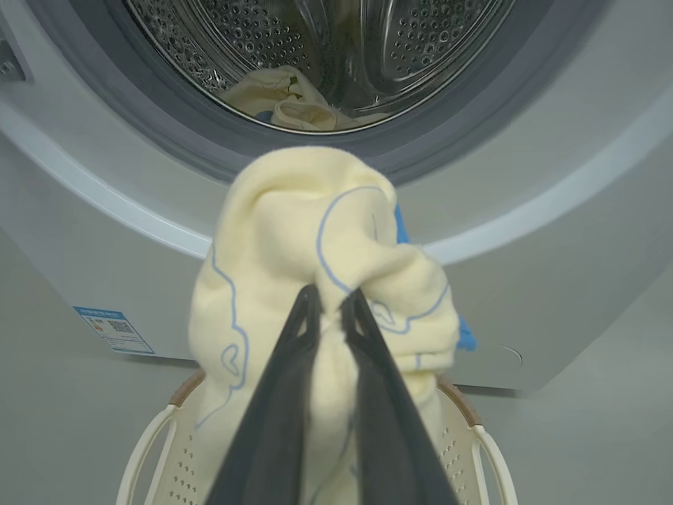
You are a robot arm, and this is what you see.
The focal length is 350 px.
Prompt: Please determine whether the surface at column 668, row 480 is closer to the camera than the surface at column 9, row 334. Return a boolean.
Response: True

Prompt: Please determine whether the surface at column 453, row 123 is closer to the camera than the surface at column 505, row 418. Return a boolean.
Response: True

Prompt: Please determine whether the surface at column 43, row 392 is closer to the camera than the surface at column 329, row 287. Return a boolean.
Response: False

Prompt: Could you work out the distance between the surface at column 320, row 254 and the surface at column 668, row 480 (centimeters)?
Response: 58 cm.

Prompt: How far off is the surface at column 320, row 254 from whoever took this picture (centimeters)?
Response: 10 cm.

